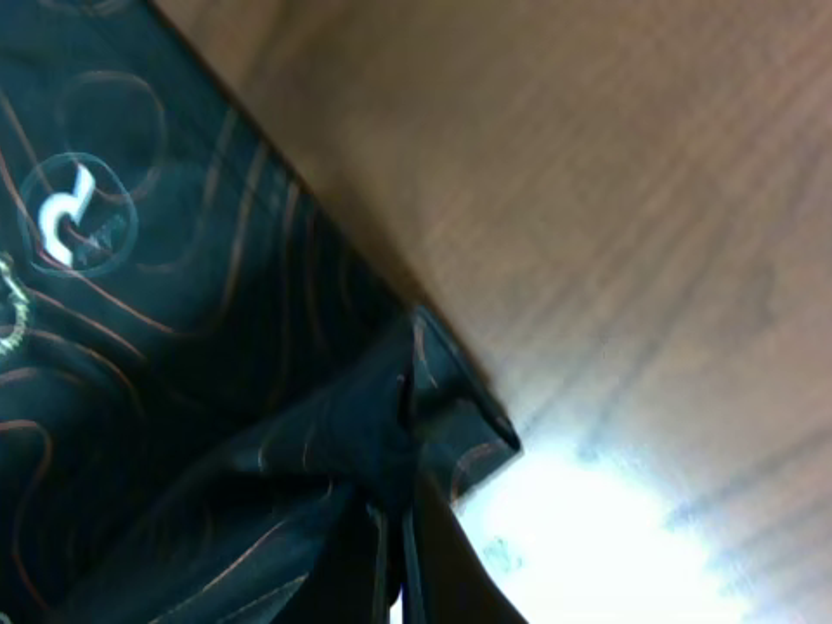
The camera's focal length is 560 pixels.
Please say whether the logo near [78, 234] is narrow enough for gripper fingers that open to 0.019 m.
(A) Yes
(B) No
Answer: B
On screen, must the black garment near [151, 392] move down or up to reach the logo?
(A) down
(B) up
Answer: B
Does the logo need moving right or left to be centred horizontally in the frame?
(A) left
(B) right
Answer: B
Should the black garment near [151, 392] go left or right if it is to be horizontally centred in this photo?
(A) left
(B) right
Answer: B
